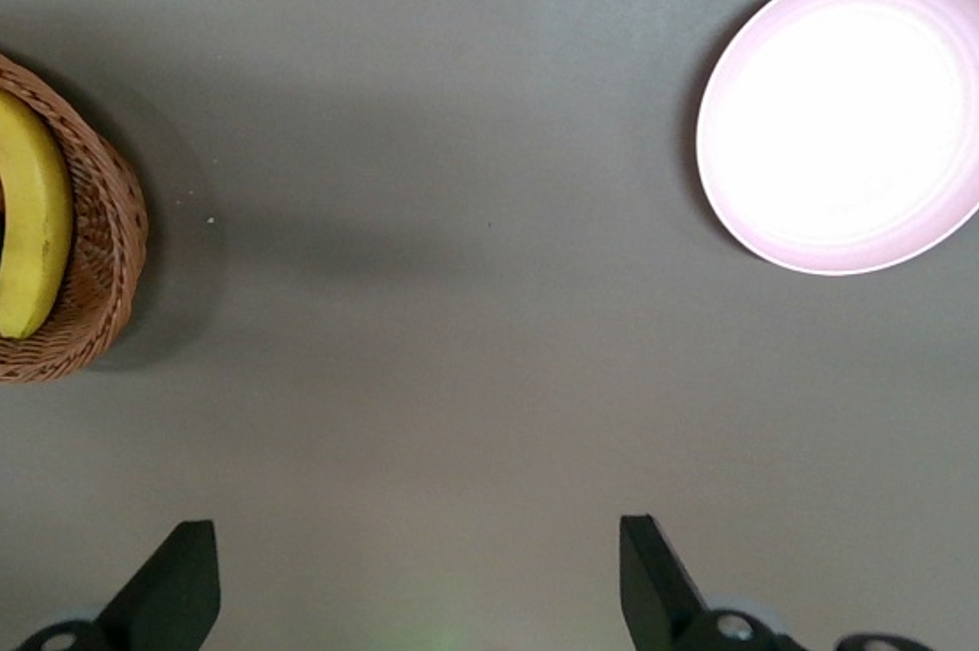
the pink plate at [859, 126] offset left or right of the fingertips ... 27.4 centimeters right.
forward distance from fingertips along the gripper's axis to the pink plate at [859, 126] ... 29.9 centimeters.
